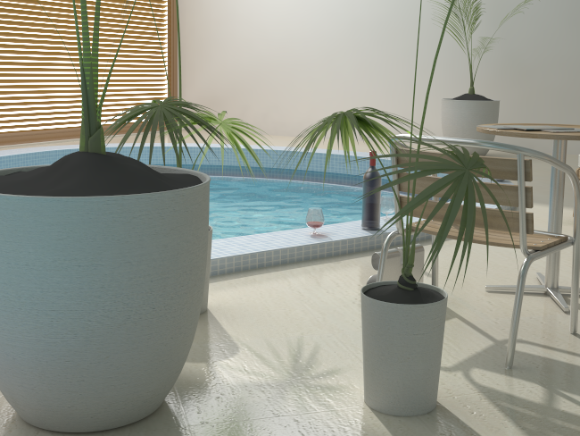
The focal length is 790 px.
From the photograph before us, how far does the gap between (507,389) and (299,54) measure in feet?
29.7

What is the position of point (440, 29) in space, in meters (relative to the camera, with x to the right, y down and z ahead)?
(1.92, -2.41, 9.98)

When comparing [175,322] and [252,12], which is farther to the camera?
[252,12]

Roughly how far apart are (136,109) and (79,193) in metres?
0.84

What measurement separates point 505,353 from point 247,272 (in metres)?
1.39

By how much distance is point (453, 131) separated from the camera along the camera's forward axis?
29.2ft

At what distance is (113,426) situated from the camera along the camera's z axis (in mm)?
2112

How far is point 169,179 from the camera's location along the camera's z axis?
2242 mm

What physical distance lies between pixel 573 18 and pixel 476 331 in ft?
24.0

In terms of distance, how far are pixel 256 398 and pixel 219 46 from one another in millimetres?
9806

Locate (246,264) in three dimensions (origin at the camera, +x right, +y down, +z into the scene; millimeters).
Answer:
(-205, 216, 3779)

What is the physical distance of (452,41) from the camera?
9932 millimetres

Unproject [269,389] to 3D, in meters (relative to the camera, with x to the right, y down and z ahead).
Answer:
(-0.06, 0.51, 2.40)

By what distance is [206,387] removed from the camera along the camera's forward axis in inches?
95.0

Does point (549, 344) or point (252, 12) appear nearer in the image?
point (549, 344)

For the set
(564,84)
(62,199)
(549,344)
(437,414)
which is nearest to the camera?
(62,199)

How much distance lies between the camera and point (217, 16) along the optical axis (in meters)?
11.6

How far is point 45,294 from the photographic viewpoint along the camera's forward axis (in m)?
1.90

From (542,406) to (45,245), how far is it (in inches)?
57.2

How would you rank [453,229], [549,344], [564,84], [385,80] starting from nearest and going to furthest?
[549,344]
[453,229]
[564,84]
[385,80]

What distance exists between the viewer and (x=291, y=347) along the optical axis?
9.04ft

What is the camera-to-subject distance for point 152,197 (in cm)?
193

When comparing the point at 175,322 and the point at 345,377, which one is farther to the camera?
the point at 345,377
